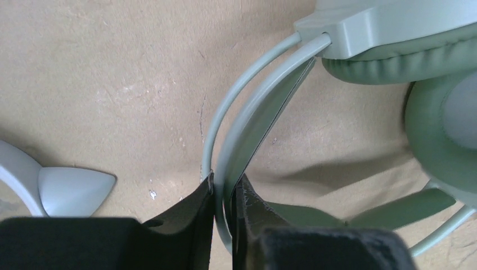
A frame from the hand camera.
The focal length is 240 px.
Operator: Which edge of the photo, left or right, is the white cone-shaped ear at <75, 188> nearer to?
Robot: Left
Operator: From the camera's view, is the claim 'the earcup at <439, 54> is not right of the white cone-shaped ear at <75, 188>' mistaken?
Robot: Yes
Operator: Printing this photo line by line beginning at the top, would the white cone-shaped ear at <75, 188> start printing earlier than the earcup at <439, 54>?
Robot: No
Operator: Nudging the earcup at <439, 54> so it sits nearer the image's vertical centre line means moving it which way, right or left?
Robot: Left
